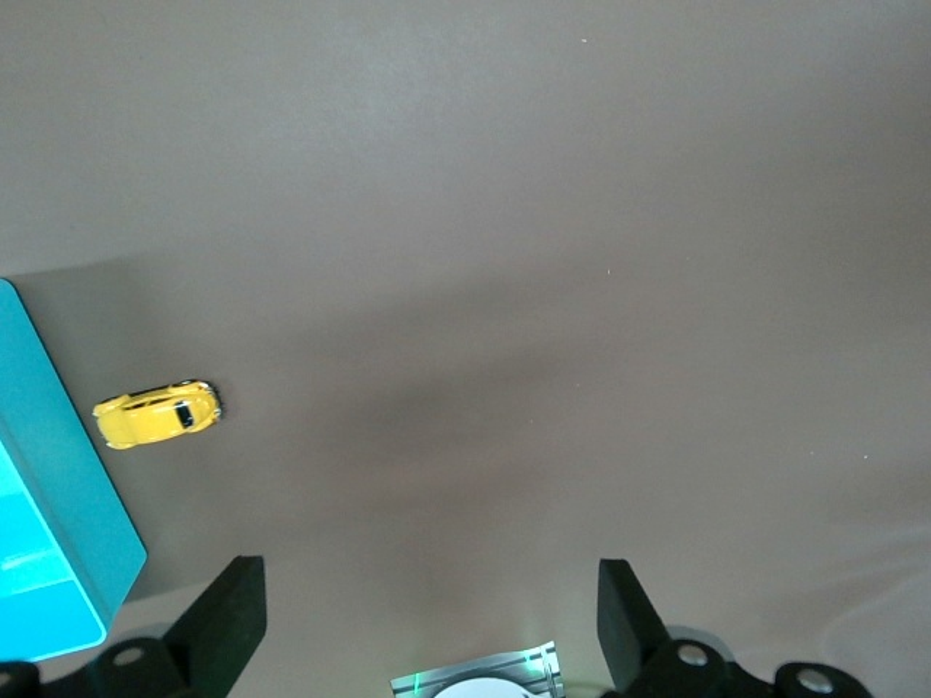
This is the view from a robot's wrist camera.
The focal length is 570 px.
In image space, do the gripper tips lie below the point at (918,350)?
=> yes
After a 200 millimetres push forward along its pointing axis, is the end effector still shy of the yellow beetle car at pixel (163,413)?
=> yes
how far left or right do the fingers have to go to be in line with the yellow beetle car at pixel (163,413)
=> 25.8 centimetres to the left
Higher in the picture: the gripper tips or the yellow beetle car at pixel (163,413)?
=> the yellow beetle car at pixel (163,413)
